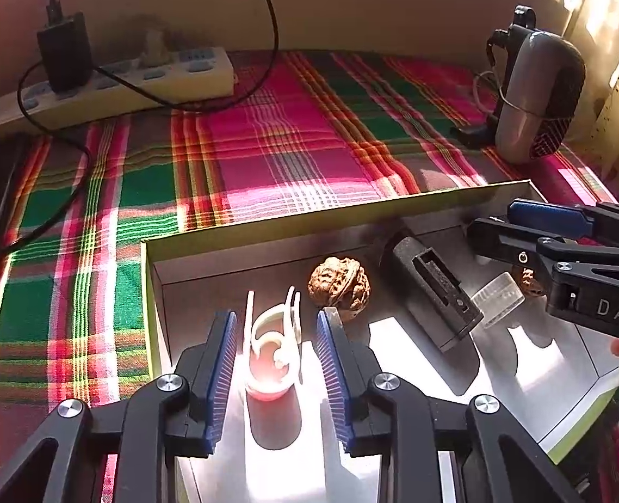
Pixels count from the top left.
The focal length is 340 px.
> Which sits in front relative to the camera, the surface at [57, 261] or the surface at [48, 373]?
The surface at [48, 373].
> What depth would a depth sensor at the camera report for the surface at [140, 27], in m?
0.277 m.
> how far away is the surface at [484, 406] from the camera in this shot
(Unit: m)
0.070 m.
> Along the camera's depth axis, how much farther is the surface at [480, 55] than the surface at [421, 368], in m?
0.300 m.
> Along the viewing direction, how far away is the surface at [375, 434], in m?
0.070 m.
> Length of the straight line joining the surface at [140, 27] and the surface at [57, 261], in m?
0.290 m.
